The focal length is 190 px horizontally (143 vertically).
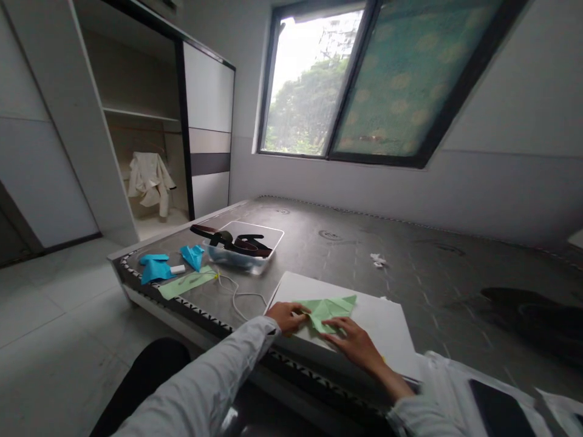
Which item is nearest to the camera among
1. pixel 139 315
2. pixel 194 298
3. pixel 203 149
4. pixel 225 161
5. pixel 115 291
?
pixel 194 298

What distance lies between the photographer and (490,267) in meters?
1.17

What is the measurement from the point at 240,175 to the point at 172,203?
91.7 cm

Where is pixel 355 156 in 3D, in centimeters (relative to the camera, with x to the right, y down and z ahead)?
(49.3, -66.6, 163.4)

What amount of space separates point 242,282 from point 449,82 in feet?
6.12

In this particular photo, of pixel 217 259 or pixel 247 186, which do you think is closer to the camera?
pixel 217 259

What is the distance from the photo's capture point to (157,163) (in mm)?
1214

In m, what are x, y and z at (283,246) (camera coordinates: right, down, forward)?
(-0.052, 0.195, 1.047)

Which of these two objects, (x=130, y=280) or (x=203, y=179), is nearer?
(x=130, y=280)

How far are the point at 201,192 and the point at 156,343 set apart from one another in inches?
58.80

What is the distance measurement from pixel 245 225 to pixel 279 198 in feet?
3.13

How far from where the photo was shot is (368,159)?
1.64 metres

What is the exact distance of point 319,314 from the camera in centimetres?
55.6

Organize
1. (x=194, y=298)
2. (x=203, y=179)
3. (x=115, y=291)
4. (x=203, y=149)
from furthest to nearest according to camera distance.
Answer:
(x=203, y=179), (x=203, y=149), (x=115, y=291), (x=194, y=298)

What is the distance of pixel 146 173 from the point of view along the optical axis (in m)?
1.21

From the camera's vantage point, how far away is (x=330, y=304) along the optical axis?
584 millimetres

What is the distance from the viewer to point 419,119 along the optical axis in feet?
4.59

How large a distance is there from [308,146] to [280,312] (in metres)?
2.53

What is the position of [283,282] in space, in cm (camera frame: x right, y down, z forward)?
(-3.4, 27.7, 64.5)

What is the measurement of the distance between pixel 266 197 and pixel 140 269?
137.7cm

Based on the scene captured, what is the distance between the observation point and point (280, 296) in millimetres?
572

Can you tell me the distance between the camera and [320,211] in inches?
66.90

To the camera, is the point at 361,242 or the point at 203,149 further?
the point at 203,149
